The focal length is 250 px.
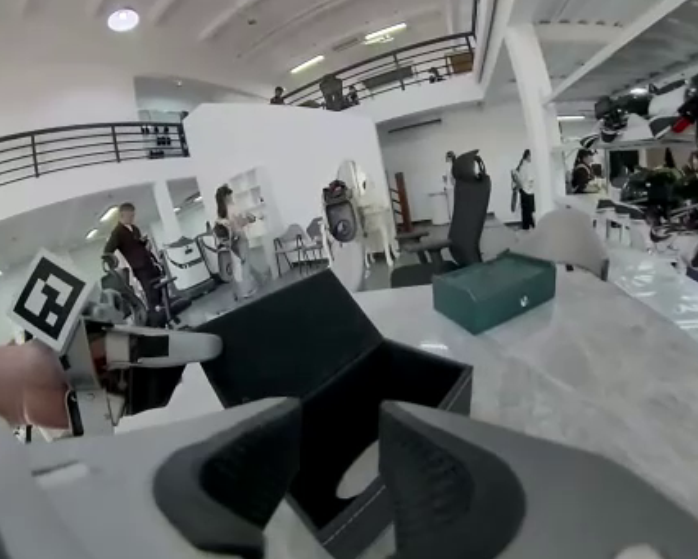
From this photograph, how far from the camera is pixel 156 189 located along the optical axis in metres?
3.699

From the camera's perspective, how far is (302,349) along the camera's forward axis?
259mm

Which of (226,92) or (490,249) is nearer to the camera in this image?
(490,249)

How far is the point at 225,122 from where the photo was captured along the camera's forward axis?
12.120 ft

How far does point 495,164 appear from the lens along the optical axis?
14.450 ft

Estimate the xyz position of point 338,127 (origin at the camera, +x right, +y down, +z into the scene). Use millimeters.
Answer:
(-143, -2233, 3269)

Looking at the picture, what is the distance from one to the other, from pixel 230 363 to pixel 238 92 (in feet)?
25.790

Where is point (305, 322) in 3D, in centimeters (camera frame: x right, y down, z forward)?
(-4.9, 4.9, 27.5)

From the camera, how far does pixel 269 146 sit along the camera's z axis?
364.6 centimetres

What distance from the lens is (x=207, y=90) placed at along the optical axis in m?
4.782

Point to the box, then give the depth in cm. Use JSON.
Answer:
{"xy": [426, 389], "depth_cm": 27.6}

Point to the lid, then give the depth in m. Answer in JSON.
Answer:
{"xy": [292, 336], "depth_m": 0.261}

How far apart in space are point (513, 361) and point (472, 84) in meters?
5.000

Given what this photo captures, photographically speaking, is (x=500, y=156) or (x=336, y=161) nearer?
(x=336, y=161)

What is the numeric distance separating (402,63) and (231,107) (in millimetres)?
3355

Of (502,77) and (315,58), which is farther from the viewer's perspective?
(315,58)

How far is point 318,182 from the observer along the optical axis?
3.640m

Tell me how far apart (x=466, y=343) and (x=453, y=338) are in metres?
0.028

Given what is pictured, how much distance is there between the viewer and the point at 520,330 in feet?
1.320
